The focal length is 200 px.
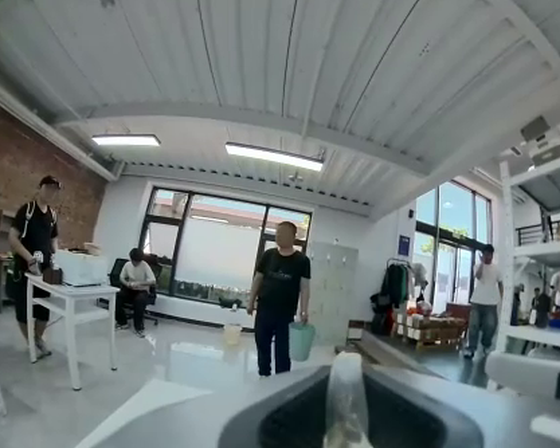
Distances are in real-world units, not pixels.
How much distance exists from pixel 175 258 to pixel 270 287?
302.0cm

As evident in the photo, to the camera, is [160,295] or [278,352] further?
[160,295]

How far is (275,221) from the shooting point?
4.243 m

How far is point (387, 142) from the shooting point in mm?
2158

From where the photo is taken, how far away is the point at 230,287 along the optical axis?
12.838 ft

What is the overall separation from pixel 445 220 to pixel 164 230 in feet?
21.905

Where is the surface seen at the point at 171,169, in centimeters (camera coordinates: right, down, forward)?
(-219.9, -112.1, 413.9)

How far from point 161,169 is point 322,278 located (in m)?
3.831

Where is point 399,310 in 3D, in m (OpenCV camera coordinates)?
(2.119, 1.549, 2.981)

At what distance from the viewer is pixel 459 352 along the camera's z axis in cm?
176.7

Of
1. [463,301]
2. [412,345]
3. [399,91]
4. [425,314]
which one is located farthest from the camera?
[463,301]

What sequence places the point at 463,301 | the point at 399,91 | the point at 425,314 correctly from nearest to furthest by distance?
the point at 399,91, the point at 425,314, the point at 463,301

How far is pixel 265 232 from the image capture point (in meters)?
4.182

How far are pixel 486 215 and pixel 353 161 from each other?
5.601m

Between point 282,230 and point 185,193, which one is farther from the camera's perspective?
point 185,193

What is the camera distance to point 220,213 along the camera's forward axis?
4.288 metres

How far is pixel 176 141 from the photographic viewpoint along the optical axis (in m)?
3.183

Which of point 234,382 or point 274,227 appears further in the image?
point 274,227

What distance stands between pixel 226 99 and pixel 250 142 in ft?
2.551

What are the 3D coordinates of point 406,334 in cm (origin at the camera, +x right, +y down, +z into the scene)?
(188.6, 169.5, 237.9)

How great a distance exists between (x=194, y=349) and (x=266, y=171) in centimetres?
295.6

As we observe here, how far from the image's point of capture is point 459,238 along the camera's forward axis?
4090 millimetres

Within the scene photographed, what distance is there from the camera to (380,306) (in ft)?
10.428
